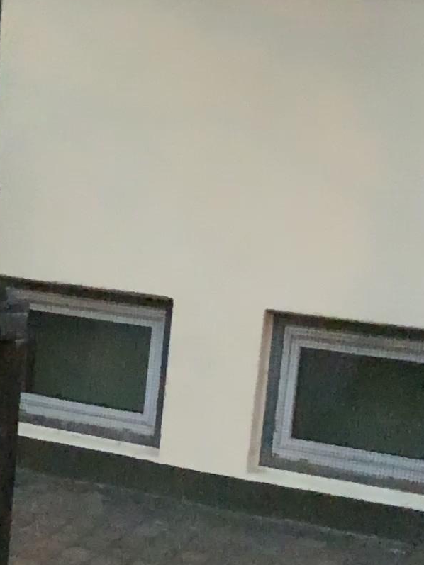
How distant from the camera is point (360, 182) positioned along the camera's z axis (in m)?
3.64

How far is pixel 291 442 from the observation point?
385 centimetres

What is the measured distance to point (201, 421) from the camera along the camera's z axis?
12.6 feet

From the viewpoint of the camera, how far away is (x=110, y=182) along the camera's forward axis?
153 inches

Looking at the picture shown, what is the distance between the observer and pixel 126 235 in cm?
389

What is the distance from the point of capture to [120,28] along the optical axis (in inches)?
152

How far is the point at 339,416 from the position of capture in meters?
3.82

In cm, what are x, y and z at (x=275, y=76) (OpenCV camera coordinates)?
(20, -67, 372)

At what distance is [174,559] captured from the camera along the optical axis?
329 cm

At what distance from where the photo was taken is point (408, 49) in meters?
3.58
